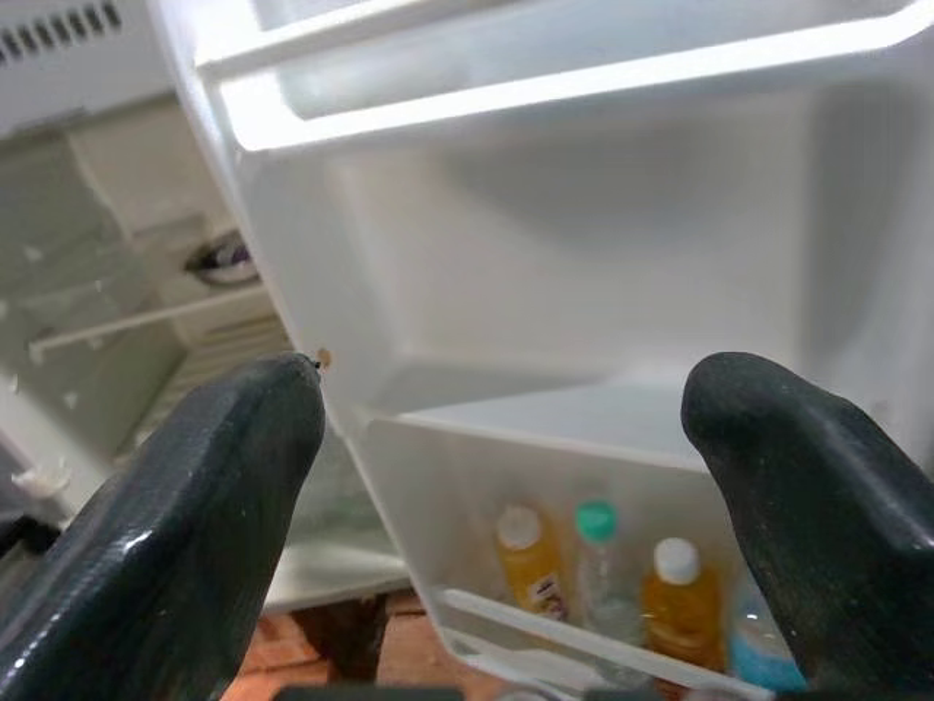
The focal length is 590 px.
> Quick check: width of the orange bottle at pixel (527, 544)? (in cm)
5.0 centimeters
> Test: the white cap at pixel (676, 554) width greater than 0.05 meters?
no
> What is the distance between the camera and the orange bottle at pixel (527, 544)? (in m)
0.525 meters
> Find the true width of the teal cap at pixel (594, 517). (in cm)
3.2 centimeters
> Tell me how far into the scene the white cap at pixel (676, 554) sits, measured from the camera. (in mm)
430 millimeters
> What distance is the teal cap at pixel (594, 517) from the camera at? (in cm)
45.5 centimeters
